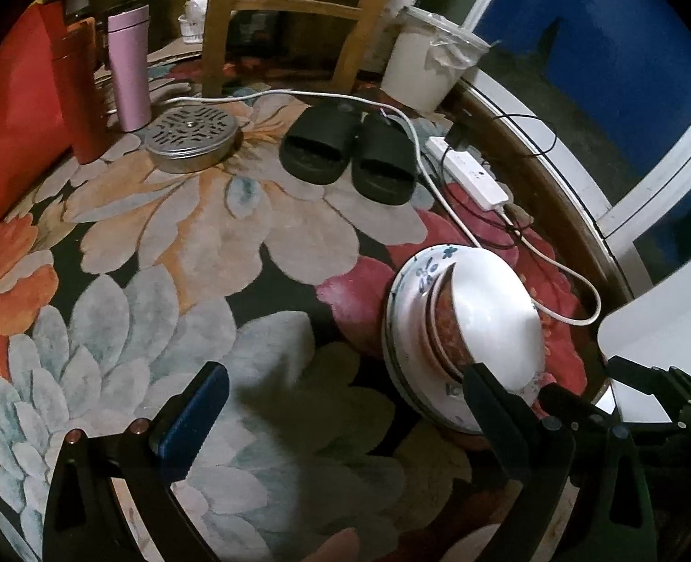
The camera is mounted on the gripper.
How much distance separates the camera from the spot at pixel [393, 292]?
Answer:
approx. 24.3 centimetres
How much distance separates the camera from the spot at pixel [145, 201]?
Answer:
approx. 27.4 centimetres
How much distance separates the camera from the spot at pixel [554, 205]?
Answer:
approx. 47.1 centimetres
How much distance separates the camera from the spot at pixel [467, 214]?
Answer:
approx. 42.9 centimetres
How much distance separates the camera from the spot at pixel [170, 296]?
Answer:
approx. 23.7 centimetres
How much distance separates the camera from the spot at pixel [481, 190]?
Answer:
approx. 43.5 centimetres
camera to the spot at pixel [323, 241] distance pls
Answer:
approx. 31.7 centimetres
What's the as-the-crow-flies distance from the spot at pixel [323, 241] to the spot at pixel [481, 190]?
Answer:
approx. 30.7 centimetres
